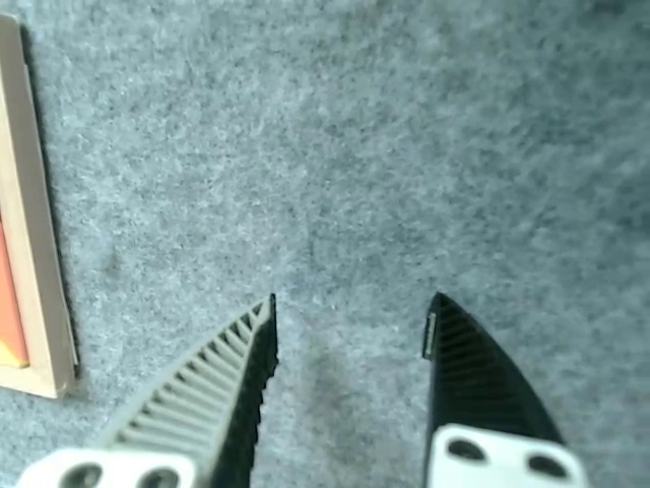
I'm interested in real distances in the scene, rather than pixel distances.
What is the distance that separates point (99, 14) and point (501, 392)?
0.18 metres

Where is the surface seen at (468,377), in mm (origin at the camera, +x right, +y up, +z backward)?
(31, -28, -98)

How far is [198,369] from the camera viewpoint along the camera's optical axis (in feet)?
0.33

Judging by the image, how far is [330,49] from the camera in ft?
0.51

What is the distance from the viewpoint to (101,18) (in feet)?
0.56

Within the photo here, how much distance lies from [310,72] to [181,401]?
0.11m

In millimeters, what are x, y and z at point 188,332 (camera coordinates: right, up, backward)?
(-59, -38, -200)

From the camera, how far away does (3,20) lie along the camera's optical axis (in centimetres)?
18.3

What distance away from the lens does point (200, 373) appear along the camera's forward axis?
0.330 ft

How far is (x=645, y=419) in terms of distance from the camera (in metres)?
0.16

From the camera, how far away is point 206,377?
0.10 metres

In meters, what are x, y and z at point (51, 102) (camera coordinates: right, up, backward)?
(-0.110, 0.058, -0.187)

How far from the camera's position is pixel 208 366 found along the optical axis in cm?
10.2

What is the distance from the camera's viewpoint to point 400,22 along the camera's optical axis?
146 millimetres
